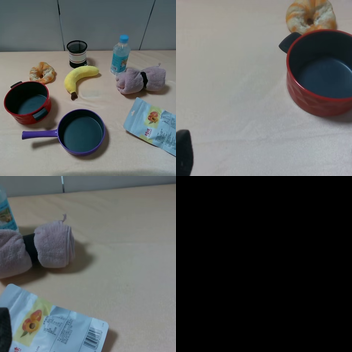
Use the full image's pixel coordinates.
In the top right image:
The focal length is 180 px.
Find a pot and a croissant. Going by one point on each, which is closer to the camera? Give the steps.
Pot: pixel (331, 73), depth: about 37.9 cm
Croissant: pixel (311, 15), depth: about 43.9 cm
Comparison: 37.9 < 43.9
Closer: pot
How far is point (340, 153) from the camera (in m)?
0.300
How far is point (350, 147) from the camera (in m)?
0.303
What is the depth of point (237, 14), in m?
0.501
